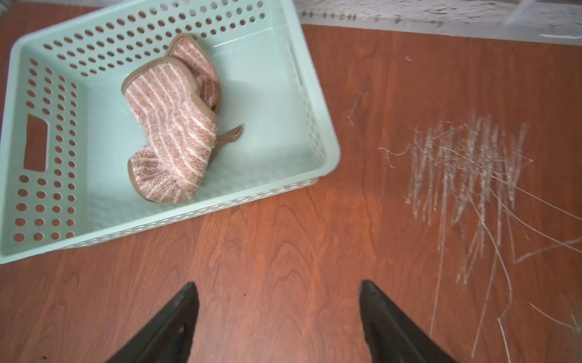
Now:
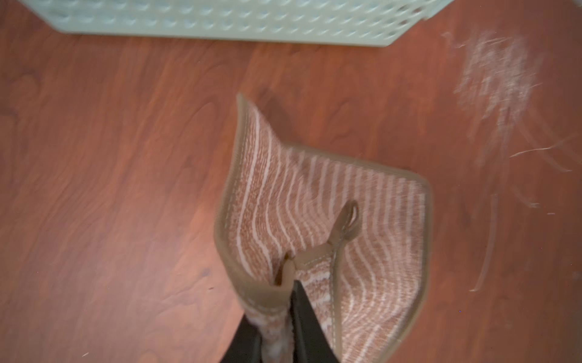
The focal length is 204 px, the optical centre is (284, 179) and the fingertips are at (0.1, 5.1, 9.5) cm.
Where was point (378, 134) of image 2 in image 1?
[320, 268]
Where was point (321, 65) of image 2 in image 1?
[257, 216]
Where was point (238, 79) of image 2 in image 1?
[193, 246]
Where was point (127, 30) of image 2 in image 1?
[120, 236]
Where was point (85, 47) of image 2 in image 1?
[101, 249]
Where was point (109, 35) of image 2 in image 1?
[113, 239]
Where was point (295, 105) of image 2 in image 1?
[238, 257]
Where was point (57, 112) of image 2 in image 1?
[85, 299]
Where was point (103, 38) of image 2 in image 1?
[110, 242]
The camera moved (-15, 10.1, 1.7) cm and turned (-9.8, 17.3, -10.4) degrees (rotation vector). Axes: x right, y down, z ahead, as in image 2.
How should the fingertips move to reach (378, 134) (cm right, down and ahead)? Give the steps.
Same point in image 1: (320, 268)
Lens distortion: small
With the camera's turn undone = (320, 268) rotated by (9.8, -17.3, 10.4) degrees = (245, 228)
Parallax in x = 245 - 378 = -133 px
Pixels from centre = 245 - 284 = -39 px
Depth = (focal length * move right - pixels from centre * move ahead) / parallax = (204 * (-15) - (-39) * 1.7) / (-133) = (-3060 - (-66.3)) / (-133) = -2993.7 / (-133) = 22.5 cm
Right of the camera: about 10.5 cm
Down from the camera: about -4.7 cm
Offset = (right, down, depth) - fingertips = (10.5, -4.7, 22.5) - (0.1, 5.1, 9.5) = (10.4, -9.8, 13.0) cm
Between the fingers? no
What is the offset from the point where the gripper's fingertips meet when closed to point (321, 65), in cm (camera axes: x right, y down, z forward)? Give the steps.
Same point in image 1: (257, 216)
Lens distortion: small
With the camera's turn undone = (257, 216) rotated by (9.8, -17.3, 10.4) degrees = (187, 171)
Parallax in x = 187 - 321 = -134 px
Pixels from centre = 187 - 284 = -97 px
Depth = (focal length * move right - pixels from centre * move ahead) / parallax = (204 * (-15) - (-97) * 1.7) / (-134) = (-3060 - (-164.9)) / (-134) = -2895.1 / (-134) = 21.6 cm
Right of the camera: about 4.0 cm
Down from the camera: about -11.4 cm
Offset = (right, down, depth) - fingertips = (4.0, -11.4, 21.6) - (0.1, 5.1, 9.5) = (3.9, -16.5, 12.1) cm
Between the fingers? no
